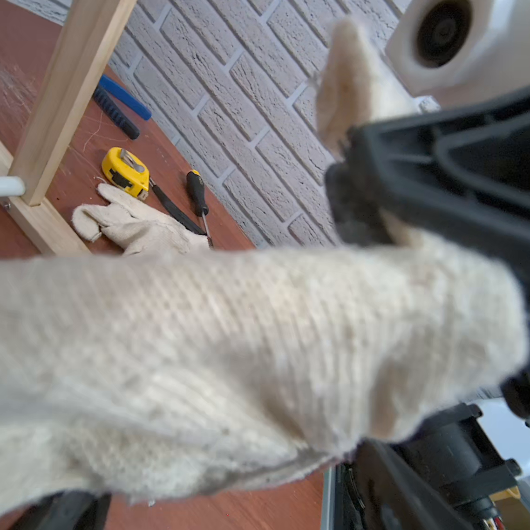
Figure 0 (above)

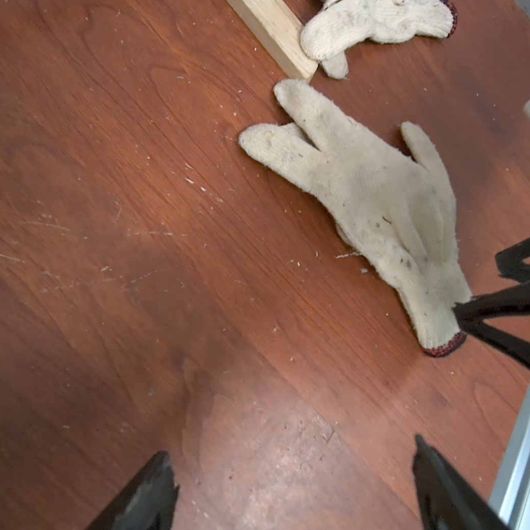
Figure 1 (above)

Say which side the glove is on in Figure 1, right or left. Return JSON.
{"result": "right"}

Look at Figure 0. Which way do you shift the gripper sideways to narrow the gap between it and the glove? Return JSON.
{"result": "left"}

